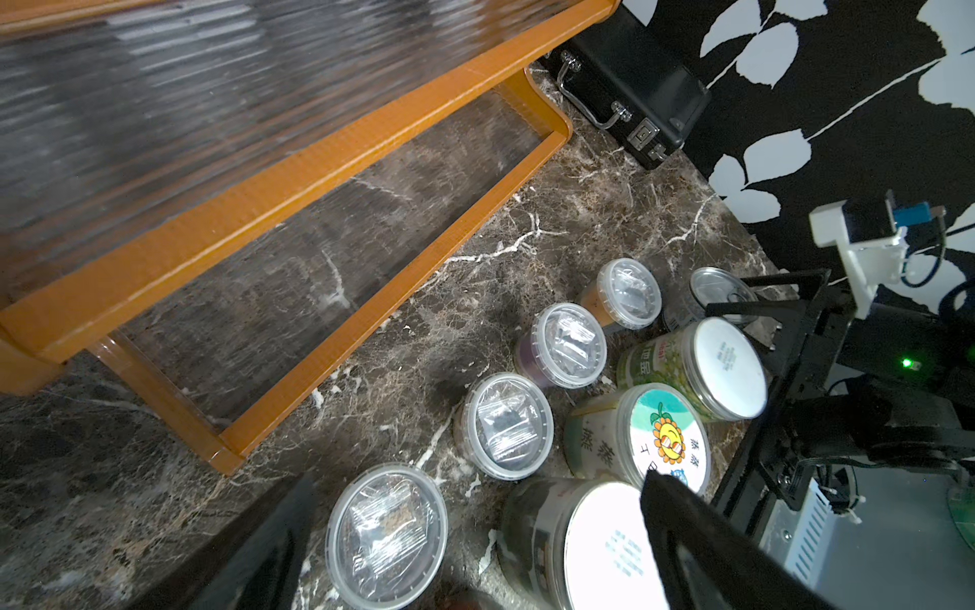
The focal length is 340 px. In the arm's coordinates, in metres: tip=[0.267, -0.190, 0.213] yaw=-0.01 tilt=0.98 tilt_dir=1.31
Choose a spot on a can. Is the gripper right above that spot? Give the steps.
Can: at (702, 359)
Spot straight below the gripper: (402, 483)
Gap right in the image ≈ 0.242 m
Gap up in the image ≈ 0.087 m
Image right, in the arm's axes = (cos(yaw), sin(yaw)) = (cos(-0.01), sin(-0.01)) = (1.000, -0.010)
Image up, in the arm's axes = (-sin(yaw), cos(yaw)) = (0.010, 1.000)
Move = gap right × image right + gap up × image up = 0.242 × (1.000, -0.010) + 0.087 × (0.010, 1.000) = (0.243, 0.085) m
Goal = tip + move = (0.267, -0.190) + (0.243, 0.085) = (0.510, -0.105) m
Distance to move = √(0.243² + 0.085²) = 0.257 m
Lined up (within 0.02 m)? 0.257 ≥ 0.02, so no
